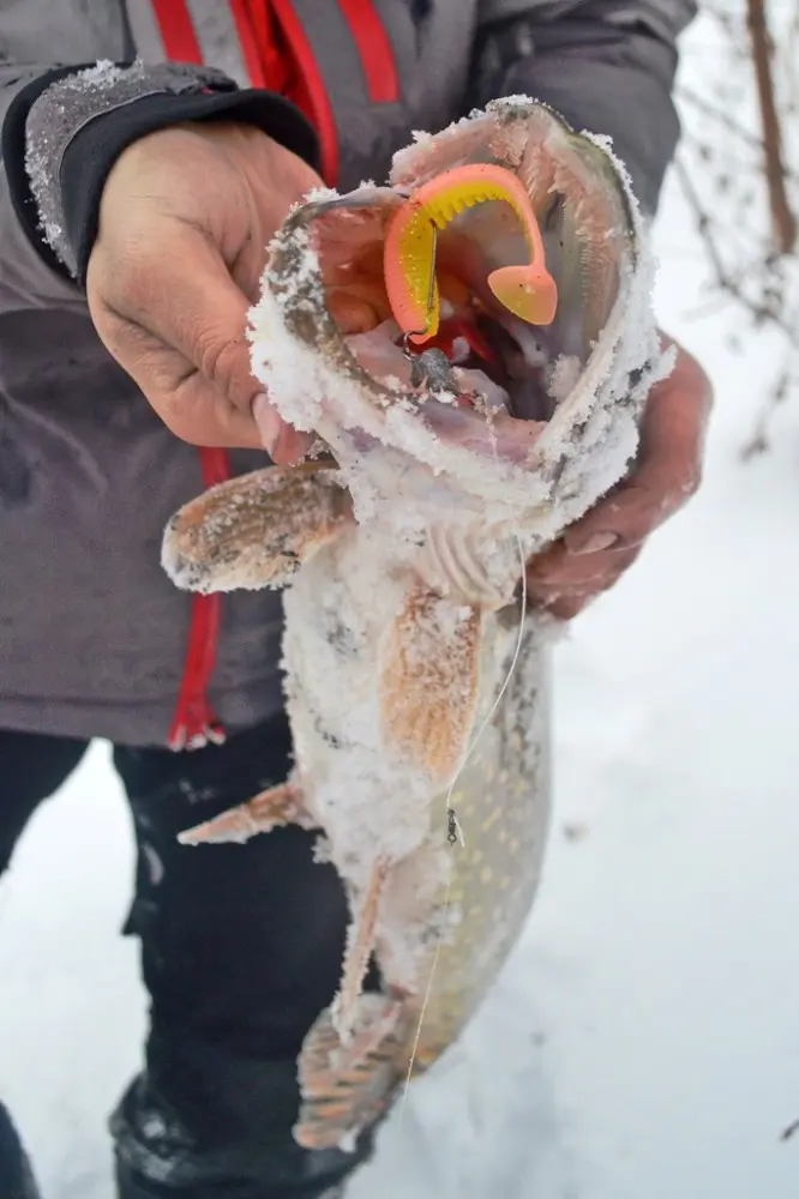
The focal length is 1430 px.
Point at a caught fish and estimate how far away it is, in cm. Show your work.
Pixel: (430, 550)
Opposite edges: (350, 1140), (494, 104)
Span in the image = sqrt((494 - 350)^2 + (1140 - 104)^2) = 1046 px
True span ≈ 35.8 cm
Distance from the camera = focal length * true span / span in the image = 1430 * 35.8 / 1046 = 48.9 cm
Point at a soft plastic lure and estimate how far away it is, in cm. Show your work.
Pixel: (424, 242)
Opposite edges: (383, 261), (541, 240)
Span in the image = sqrt((541 - 383)^2 + (261 - 240)^2) = 159 px
True span ≈ 4.5 cm
Distance from the camera = focal length * true span / span in the image = 1430 * 4.5 / 159 = 40.5 cm
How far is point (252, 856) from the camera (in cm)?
63.9
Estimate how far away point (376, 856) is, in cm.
59.5
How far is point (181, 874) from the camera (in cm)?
65.5
